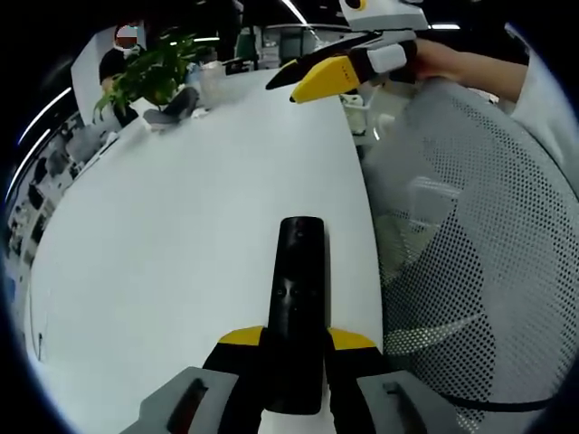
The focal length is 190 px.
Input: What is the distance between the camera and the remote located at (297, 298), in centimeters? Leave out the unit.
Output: 11.4
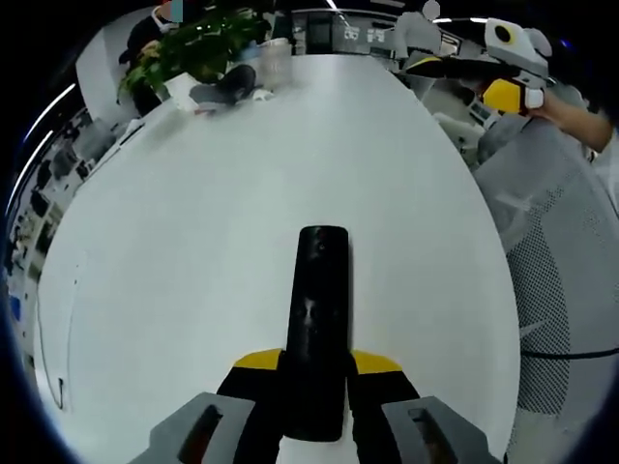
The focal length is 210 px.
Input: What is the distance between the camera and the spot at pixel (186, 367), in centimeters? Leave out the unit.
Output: 11.5
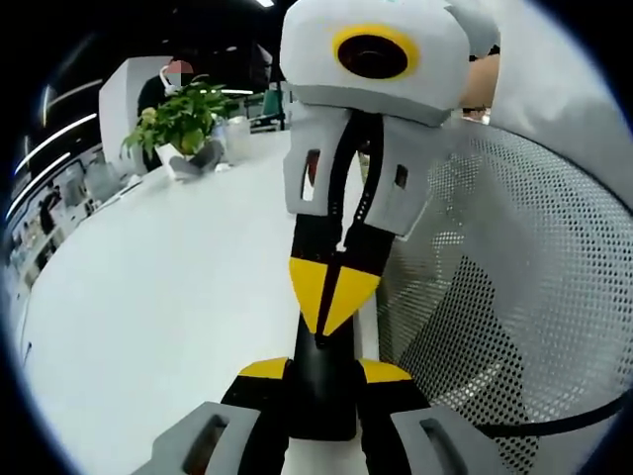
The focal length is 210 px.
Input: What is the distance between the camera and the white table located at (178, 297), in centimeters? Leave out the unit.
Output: 16.5
